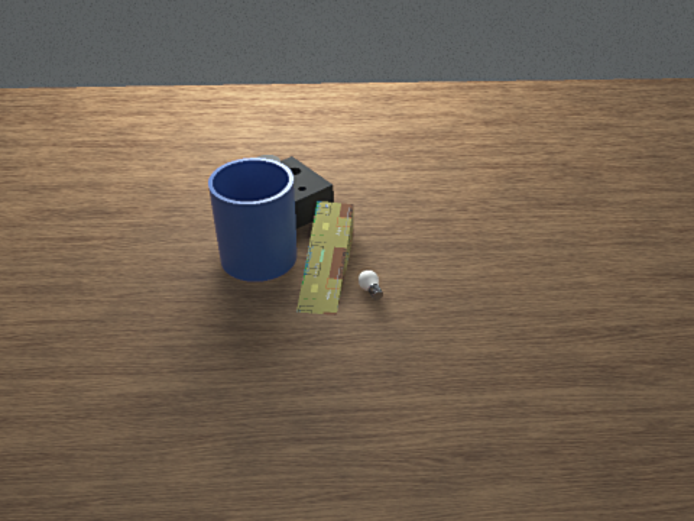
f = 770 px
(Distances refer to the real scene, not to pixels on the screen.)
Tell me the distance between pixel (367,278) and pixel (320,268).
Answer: ~6.0 centimeters
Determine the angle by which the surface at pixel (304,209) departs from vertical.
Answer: ~0 deg
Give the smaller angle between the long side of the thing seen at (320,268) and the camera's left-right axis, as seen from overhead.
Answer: ~82 deg
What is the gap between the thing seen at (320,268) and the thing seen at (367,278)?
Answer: ~1.9 centimeters
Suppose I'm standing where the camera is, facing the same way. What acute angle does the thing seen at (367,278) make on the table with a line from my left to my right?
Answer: ~69 deg
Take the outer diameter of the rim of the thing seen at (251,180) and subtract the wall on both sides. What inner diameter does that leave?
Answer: ~8.7 centimeters
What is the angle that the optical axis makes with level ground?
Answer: ~39 deg
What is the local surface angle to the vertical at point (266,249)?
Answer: ~1 deg
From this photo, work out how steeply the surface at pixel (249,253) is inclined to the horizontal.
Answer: ~89 deg
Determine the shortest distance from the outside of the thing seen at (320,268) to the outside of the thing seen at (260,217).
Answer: ~1.7 centimeters
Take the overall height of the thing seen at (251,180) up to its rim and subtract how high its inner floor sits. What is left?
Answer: ~10.6 centimeters
